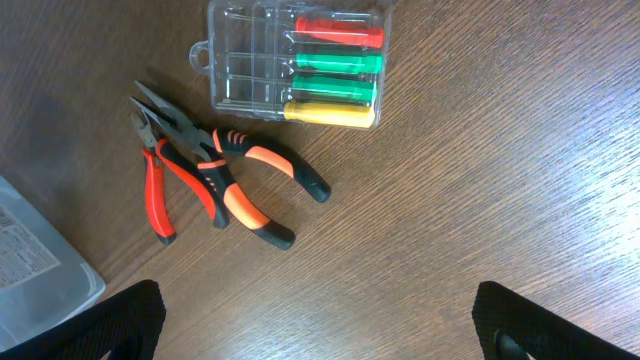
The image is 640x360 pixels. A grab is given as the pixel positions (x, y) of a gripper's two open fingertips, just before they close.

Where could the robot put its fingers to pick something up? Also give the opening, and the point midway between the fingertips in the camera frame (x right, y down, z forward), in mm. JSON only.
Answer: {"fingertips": [[192, 197], [248, 173]], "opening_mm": 57, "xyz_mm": [-75, 6, 250]}

